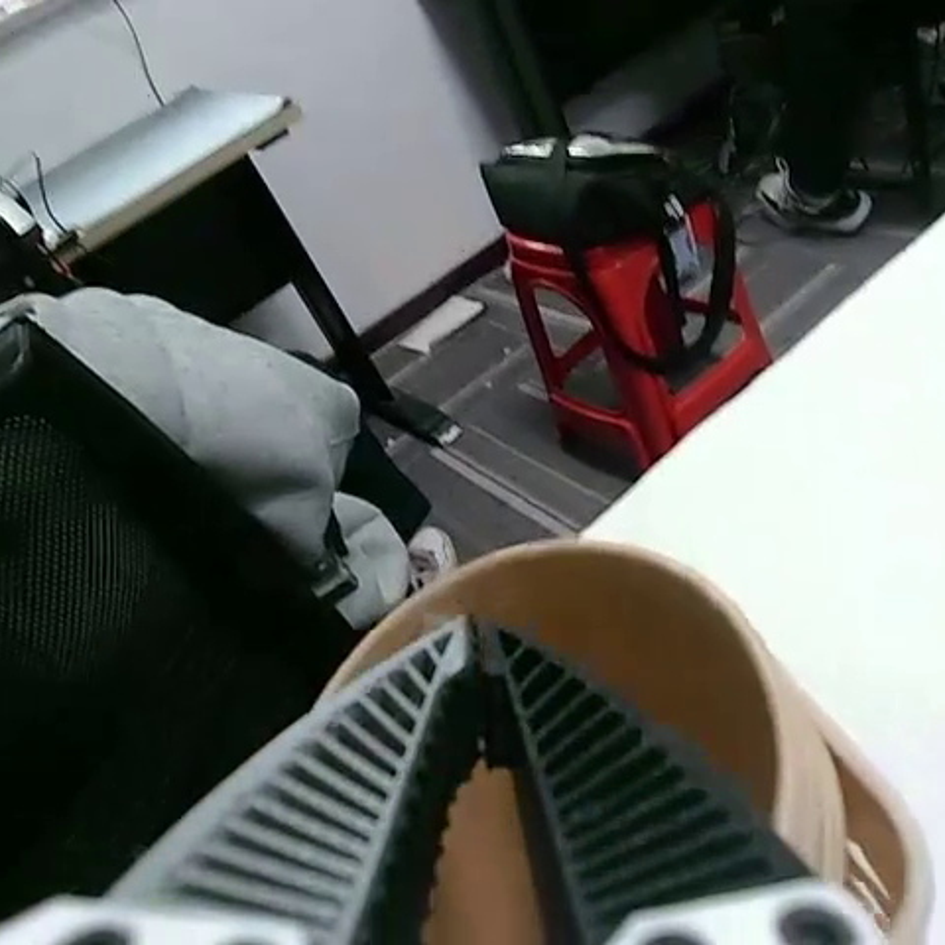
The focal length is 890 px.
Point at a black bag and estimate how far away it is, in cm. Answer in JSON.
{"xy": [587, 195], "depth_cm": 122.5}
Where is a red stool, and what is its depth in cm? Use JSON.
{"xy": [656, 414], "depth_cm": 136.8}
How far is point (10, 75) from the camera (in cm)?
165.8
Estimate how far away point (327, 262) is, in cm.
213.3
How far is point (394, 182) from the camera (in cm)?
214.8
